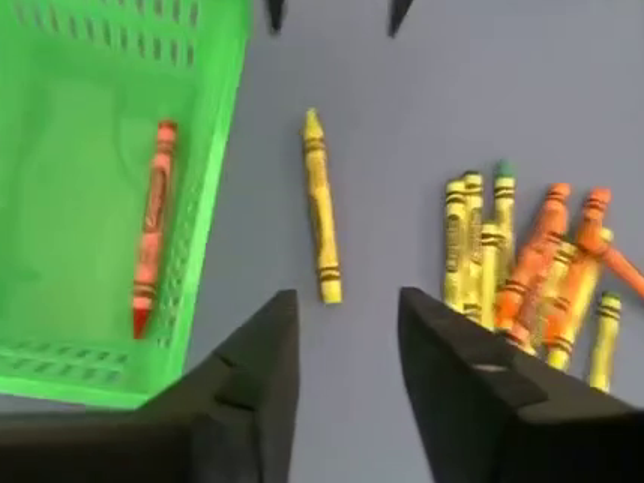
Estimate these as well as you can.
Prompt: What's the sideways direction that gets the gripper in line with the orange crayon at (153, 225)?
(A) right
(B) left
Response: B

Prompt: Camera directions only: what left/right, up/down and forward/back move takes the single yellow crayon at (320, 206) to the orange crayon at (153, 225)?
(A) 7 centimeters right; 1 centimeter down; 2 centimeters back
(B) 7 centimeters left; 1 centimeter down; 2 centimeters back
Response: B

